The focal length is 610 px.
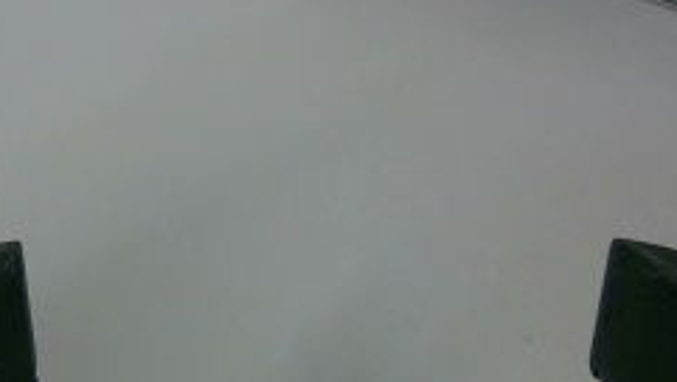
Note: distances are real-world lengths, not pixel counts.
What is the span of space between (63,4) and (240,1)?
90 millimetres

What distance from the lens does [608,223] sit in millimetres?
234

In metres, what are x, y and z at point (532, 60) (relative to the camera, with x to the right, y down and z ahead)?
(0.087, -0.059, 0.293)

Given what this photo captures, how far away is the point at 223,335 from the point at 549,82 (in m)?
0.185

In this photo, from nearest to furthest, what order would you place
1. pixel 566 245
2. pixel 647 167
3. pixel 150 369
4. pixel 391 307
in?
pixel 150 369 < pixel 391 307 < pixel 566 245 < pixel 647 167

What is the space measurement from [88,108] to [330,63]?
109mm

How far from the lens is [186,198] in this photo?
8.81 inches

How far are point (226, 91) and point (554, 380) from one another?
0.169 m

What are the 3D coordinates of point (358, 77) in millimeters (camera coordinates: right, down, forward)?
(8, -50, 277)

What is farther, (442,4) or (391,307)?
(442,4)

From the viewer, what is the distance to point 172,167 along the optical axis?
0.233 metres

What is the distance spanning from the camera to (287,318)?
195 mm

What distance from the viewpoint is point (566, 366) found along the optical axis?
0.194m

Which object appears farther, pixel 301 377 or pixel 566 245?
pixel 566 245

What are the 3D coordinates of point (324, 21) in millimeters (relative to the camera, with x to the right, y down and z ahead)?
(-8, -83, 303)

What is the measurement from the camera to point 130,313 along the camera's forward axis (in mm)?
190

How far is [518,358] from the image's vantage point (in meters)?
0.194

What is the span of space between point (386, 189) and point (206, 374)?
9.8cm

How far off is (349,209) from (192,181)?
0.199ft

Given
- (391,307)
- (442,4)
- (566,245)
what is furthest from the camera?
(442,4)

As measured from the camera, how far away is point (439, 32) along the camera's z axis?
0.303m

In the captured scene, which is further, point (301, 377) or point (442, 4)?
point (442, 4)

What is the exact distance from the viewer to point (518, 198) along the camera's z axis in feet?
0.782
